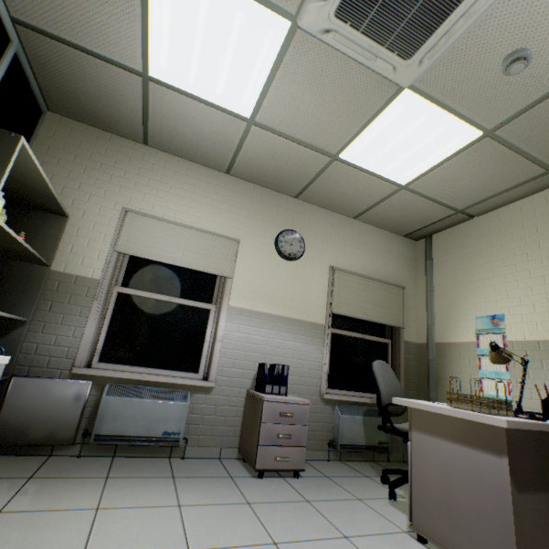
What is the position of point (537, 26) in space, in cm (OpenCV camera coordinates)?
(170, -160, 193)

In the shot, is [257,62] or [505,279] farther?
[505,279]

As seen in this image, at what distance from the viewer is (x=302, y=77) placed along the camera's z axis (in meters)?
2.44

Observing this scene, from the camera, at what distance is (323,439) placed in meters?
3.53

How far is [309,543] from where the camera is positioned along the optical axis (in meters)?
1.75

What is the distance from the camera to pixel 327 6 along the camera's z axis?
1.90 meters

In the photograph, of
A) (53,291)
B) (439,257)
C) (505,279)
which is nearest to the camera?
(53,291)

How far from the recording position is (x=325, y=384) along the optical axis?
145 inches

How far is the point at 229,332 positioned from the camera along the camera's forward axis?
3383 millimetres

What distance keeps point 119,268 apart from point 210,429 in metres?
1.99

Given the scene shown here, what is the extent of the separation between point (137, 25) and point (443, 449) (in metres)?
3.72

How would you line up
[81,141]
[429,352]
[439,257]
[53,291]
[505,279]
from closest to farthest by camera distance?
[53,291] < [81,141] < [505,279] < [429,352] < [439,257]

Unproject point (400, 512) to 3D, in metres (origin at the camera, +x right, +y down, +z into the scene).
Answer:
(1.01, 1.91, 2.33)

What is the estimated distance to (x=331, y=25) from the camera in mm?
1996

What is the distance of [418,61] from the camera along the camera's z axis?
7.06 ft

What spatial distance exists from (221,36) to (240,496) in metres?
3.50

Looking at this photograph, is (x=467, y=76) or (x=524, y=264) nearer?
(x=467, y=76)

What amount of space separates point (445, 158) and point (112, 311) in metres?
3.87

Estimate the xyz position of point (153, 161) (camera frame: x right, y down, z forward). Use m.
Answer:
(-1.45, -1.35, 3.50)

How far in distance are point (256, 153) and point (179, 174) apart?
3.24 feet

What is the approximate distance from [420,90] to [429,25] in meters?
0.57

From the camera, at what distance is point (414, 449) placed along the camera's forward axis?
2.10 metres

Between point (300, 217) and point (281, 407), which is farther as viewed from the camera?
point (300, 217)
